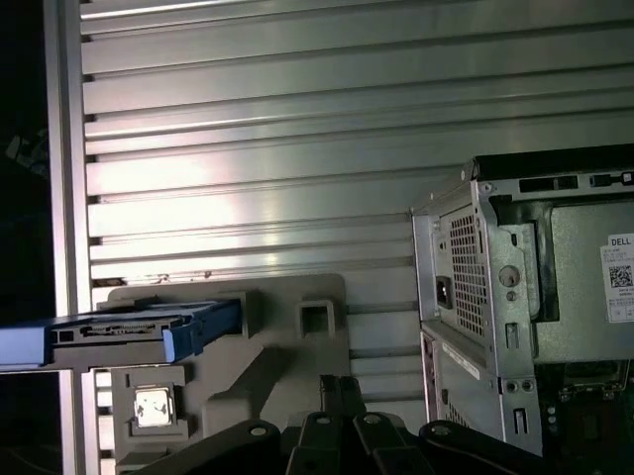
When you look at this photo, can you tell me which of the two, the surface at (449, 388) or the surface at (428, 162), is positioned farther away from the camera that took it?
The surface at (428, 162)

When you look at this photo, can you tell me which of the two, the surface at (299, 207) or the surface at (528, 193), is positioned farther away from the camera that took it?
The surface at (299, 207)

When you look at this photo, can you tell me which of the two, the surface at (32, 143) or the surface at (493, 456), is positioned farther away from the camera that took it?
The surface at (32, 143)

